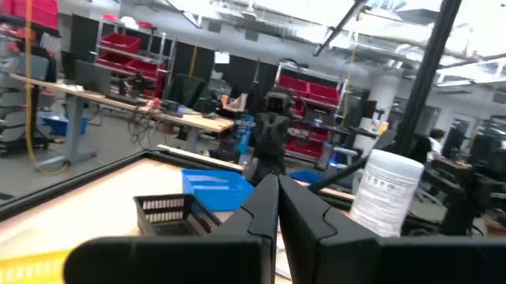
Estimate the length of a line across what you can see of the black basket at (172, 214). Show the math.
Real span ≈ 11.7 cm
Opposite edges: (137, 214), (213, 214)
Span in the image = 213 - 137 = 76 px
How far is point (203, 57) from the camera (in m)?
3.978
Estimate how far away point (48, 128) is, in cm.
286.9
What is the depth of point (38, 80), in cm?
219.2
